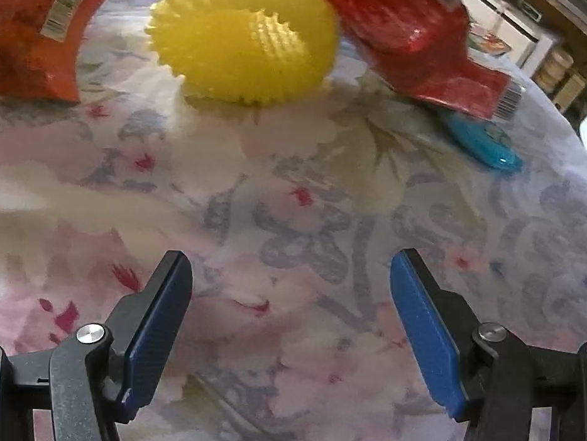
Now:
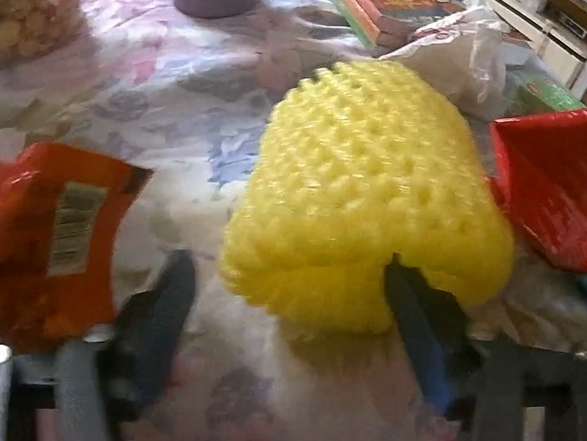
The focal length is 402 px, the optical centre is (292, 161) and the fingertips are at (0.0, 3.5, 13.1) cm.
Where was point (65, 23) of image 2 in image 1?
out of view
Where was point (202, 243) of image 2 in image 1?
[139, 51]
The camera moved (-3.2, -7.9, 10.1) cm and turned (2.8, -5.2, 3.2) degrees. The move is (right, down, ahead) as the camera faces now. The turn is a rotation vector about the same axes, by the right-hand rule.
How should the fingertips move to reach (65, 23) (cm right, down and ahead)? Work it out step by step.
Match in image 1: out of view, so can't triangulate
Depth ≈ 21.1 cm
Right of the camera ≈ -14.2 cm
Down from the camera ≈ -8.6 cm
From the fingertips = (right, down, depth) − fingertips = (-14.2, -8.6, 21.1) − (0.0, 3.5, 13.1) = (-14.2, -12.1, 8.0) cm
Between the fingers? no
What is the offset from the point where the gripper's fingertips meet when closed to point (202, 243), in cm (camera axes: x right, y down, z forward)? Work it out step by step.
Match in image 1: (139, 51)
Lens distortion: too large to triangulate
Depth ≈ 14.0 cm
Right of the camera ≈ -3.2 cm
Down from the camera ≈ 3.0 cm
From the fingertips = (right, down, depth) − fingertips = (-3.2, 3.0, 14.0) − (0.0, 3.5, 13.1) = (-3.2, -0.5, 0.9) cm
Between the fingers? maybe
